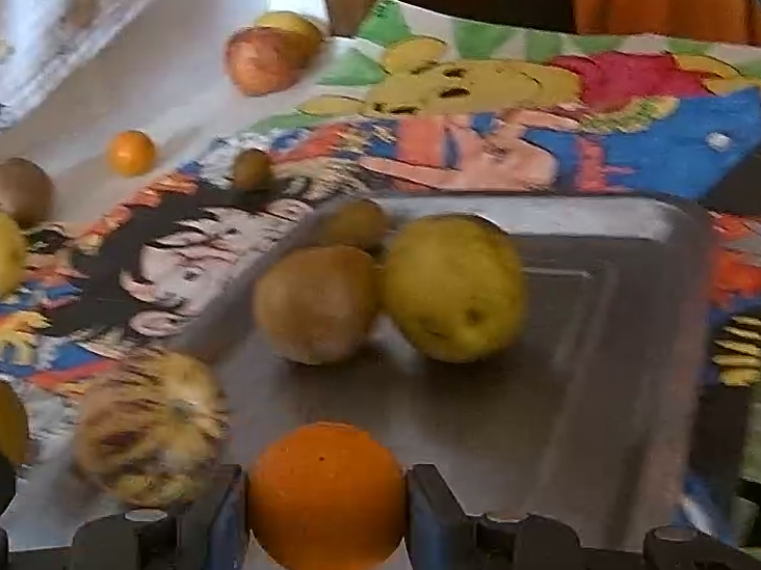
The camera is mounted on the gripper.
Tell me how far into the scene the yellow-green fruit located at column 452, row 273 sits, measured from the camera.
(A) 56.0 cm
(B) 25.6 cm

B

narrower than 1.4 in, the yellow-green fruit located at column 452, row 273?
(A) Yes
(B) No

B

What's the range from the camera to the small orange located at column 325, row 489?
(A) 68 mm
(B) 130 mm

B

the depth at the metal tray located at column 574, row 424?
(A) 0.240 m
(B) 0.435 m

A

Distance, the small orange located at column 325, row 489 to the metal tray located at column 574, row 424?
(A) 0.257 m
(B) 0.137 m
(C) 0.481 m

B

